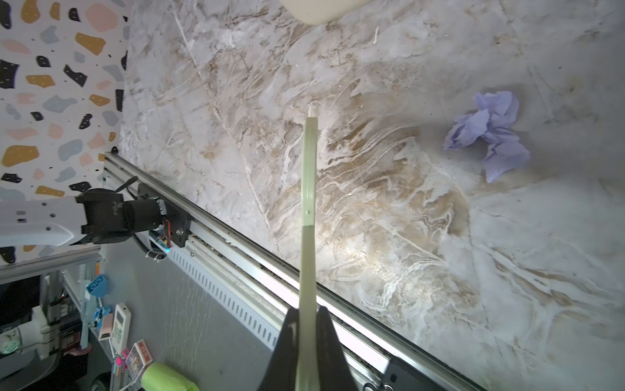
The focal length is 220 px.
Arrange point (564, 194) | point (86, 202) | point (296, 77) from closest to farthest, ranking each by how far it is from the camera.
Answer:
point (564, 194) < point (296, 77) < point (86, 202)

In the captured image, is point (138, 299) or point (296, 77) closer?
point (296, 77)

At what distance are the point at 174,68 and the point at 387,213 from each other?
0.495 metres

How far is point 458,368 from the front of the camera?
0.776 feet

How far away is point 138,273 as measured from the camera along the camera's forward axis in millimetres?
568

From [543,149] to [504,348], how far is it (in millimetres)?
182

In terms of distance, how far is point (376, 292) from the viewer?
276mm

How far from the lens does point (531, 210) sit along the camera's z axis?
203 millimetres

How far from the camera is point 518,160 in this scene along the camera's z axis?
0.675ft

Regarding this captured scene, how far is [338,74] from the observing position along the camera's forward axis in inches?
11.27

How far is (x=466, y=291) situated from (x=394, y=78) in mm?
232

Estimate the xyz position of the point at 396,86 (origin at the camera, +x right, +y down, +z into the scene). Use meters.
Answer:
(0.103, -0.116, 0.253)

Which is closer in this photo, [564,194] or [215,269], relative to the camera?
[564,194]

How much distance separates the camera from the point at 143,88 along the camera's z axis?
1.696 feet

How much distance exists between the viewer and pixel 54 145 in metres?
0.548

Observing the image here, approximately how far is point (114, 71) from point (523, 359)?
3.082 ft

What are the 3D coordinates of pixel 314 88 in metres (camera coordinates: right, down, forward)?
(0.010, -0.136, 0.304)

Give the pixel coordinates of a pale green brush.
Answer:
(309, 169)
